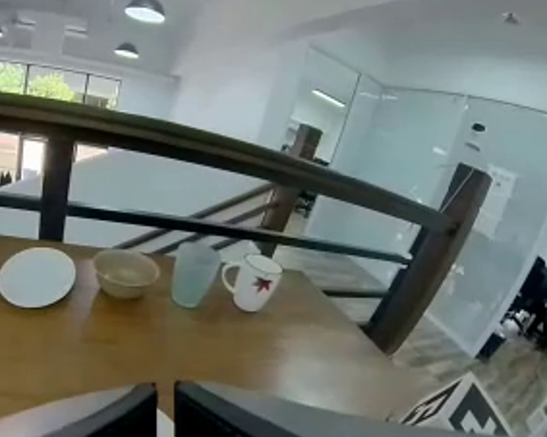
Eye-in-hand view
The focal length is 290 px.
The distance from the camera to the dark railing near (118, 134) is 0.53 metres.
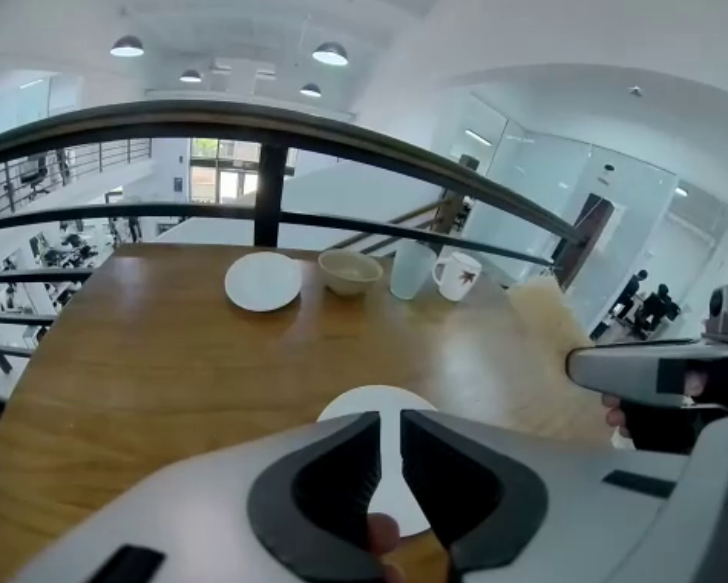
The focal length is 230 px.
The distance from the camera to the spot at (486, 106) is 2.70 metres.
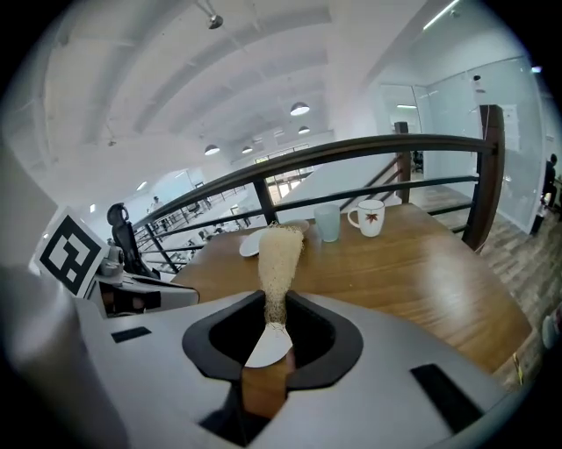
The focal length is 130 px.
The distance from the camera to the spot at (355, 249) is 0.34 metres.
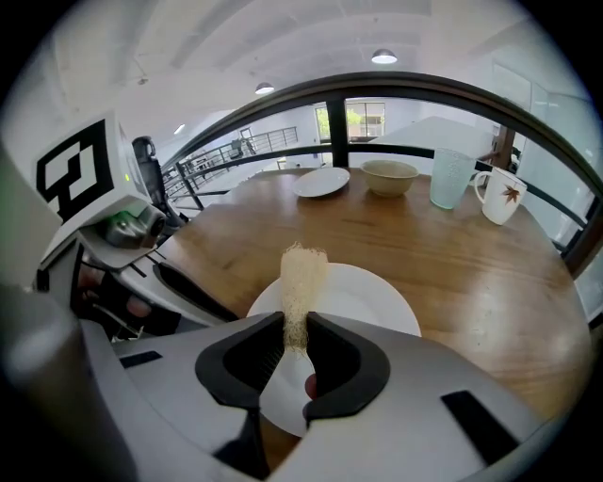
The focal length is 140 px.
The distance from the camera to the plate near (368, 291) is 0.13 metres.
